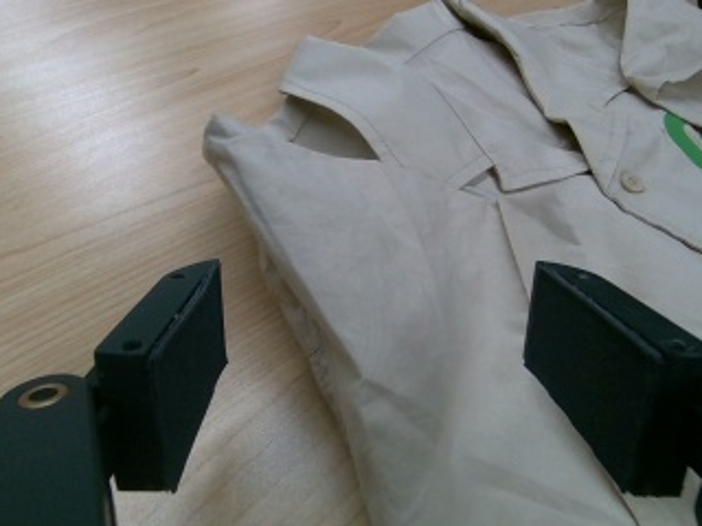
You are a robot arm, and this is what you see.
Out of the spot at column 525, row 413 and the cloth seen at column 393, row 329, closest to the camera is the cloth seen at column 393, row 329.
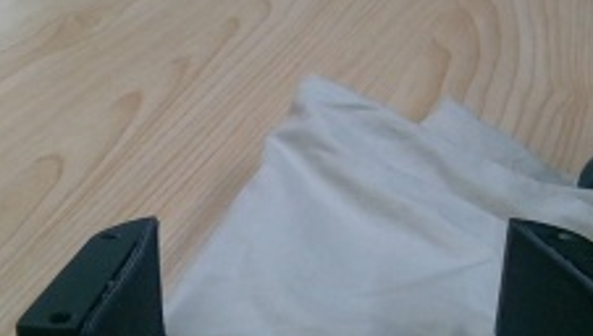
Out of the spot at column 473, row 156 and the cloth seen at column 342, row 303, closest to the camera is the cloth seen at column 342, row 303.
